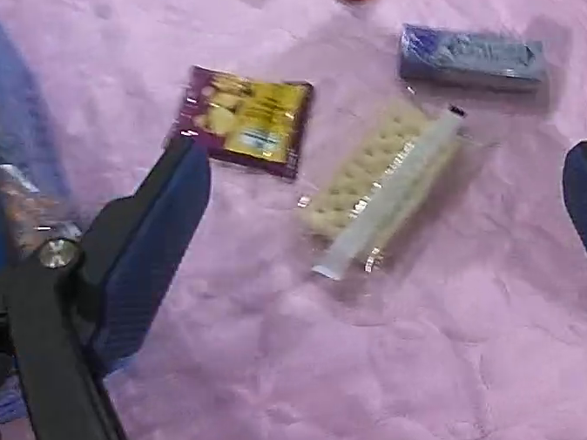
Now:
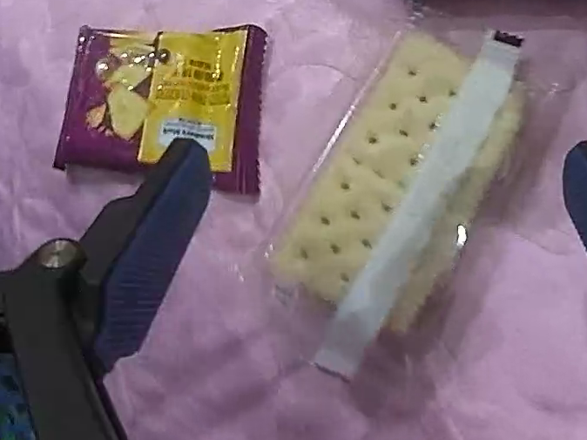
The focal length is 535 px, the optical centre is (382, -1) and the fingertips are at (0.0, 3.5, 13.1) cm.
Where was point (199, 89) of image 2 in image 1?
[270, 114]
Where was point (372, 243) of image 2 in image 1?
[357, 208]
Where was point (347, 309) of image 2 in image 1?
[337, 244]
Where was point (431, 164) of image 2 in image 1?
[398, 170]
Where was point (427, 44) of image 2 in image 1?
[408, 107]
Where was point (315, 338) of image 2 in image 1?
[316, 260]
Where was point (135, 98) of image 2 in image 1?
[228, 113]
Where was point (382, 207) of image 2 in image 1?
[367, 190]
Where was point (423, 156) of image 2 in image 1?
[394, 165]
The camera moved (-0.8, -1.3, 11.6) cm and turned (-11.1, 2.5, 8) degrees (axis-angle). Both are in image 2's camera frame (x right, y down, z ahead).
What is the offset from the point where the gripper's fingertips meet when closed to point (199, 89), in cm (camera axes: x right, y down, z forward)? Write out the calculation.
Match in image 1: (270, 114)
Lens distortion: small
Corrected for the turn = (270, 114) rotated by (11.1, -2.5, -8) degrees = (258, 25)
Parallax in y = 25 − 89 = -64 px
Pixels from centre = 25 − (-1) = 26 px
Depth = (focal length × move down − pixels from centre × move ahead) ÷ parallax = (535 × (-1.3) − 26 × 11.6) ÷ (-64) = (-695.5 − 301.6) ÷ (-64) = -997.1 ÷ (-64) = 15.6 cm
Right of the camera ≈ -5.7 cm
Down from the camera ≈ 2.8 cm
From the fingertips = (right, down, depth) − fingertips = (-5.7, 2.8, 15.6) − (0.0, 3.5, 13.1) = (-5.7, -0.7, 2.5) cm
Between the fingers? no
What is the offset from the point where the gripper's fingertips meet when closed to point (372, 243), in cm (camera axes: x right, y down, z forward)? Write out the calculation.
Match in image 1: (357, 208)
Lens distortion: large, but it mostly cancels out here
Corrected for the turn = (357, 208) rotated by (11.1, -2.5, -8) degrees = (356, 99)
Parallax in y = 99 − 243 = -144 px
Pixels from centre = 99 − (-1) = 100 px
Depth = (focal length × move down − pixels from centre × move ahead) ÷ parallax = (535 × (-1.3) − 100 × 11.6) ÷ (-144) = (-695.5 − 1160) ÷ (-144) = -1855.5 ÷ (-144) = 12.9 cm
Right of the camera ≈ -0.3 cm
Down from the camera ≈ 6.4 cm
From the fingertips = (right, down, depth) − fingertips = (-0.3, 6.4, 12.9) − (0.0, 3.5, 13.1) = (-0.3, 2.9, -0.2) cm
Between the fingers? no
